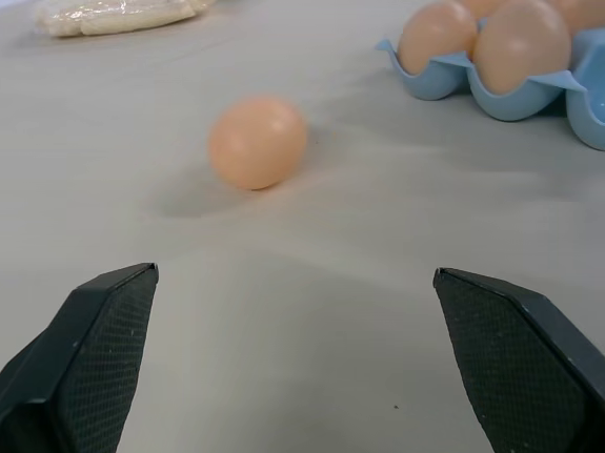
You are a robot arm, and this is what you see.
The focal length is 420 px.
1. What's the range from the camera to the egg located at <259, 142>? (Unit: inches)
About 7.2 inches.
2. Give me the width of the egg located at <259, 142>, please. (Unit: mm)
Something like 46 millimetres.
